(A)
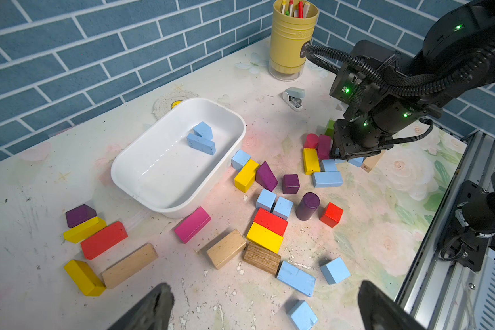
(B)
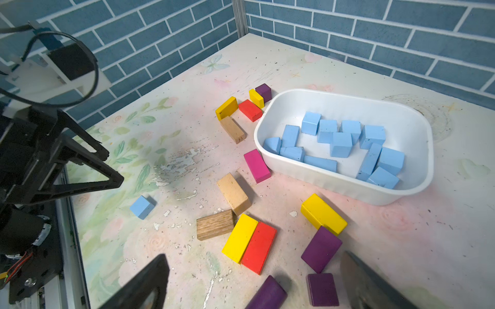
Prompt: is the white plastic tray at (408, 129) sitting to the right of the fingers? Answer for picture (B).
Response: Yes.

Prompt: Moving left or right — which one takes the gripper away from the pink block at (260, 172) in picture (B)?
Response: left

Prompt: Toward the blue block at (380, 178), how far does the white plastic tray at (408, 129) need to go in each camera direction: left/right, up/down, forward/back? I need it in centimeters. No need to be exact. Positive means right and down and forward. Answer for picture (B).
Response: (-7, +7, -3)

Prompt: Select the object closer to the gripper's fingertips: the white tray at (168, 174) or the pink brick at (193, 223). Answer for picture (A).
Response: pink brick

